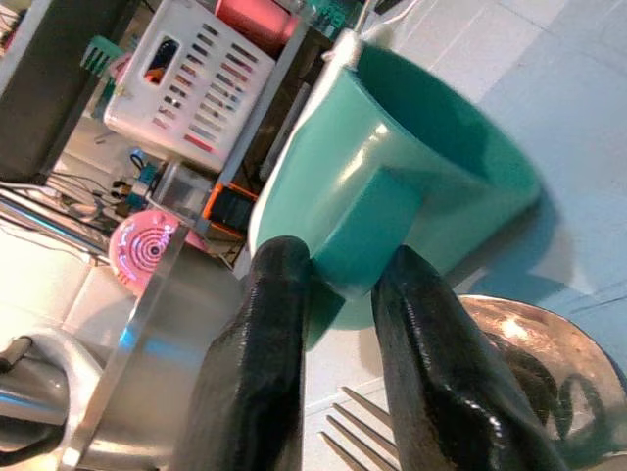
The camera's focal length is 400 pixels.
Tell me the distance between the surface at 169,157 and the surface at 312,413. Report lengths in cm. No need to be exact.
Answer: 56
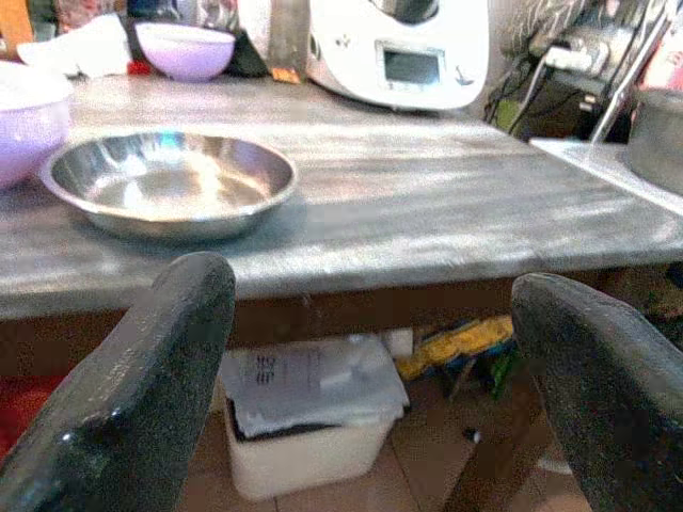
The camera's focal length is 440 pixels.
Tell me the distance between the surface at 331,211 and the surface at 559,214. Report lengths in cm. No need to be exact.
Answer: 22
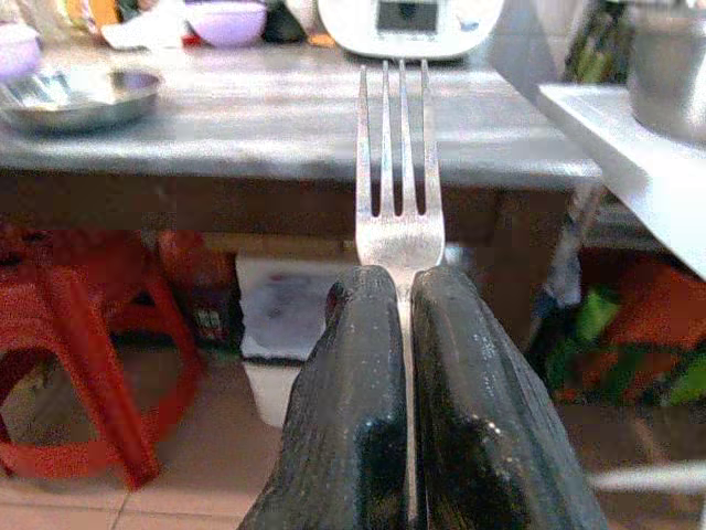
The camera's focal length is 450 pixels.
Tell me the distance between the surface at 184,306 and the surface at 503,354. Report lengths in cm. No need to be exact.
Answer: 112
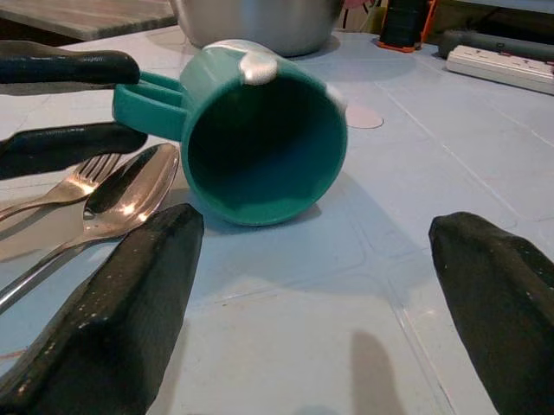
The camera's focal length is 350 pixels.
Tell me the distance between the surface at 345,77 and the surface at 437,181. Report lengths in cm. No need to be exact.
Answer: 21
